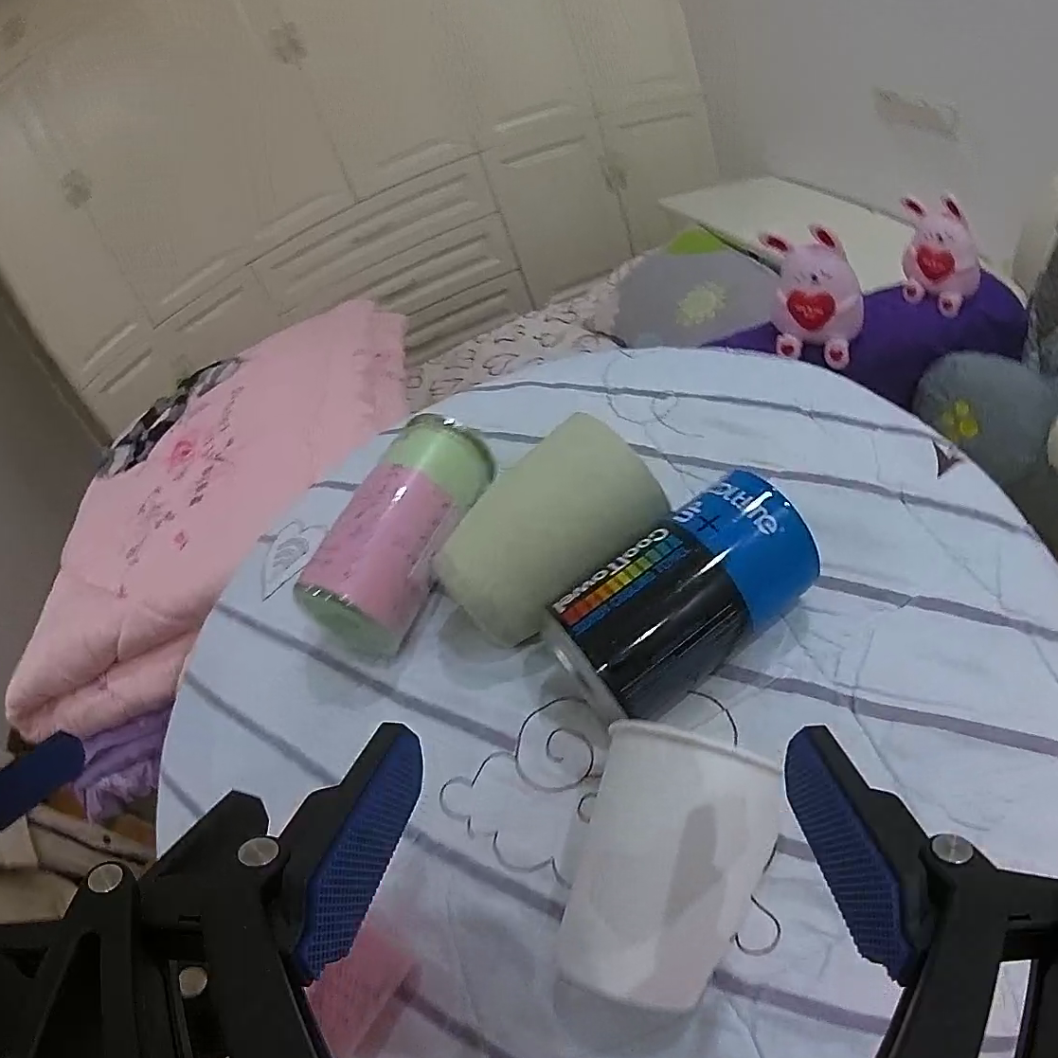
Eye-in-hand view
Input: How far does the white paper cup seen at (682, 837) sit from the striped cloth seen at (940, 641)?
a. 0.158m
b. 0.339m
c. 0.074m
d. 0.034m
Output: a
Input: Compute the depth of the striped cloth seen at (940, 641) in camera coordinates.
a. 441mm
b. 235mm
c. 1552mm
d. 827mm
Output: b
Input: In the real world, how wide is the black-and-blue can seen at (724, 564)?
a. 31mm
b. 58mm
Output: b
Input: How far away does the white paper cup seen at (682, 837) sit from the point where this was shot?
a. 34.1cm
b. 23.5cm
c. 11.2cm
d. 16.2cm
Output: d
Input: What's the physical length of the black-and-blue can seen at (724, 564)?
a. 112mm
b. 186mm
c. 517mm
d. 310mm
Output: a
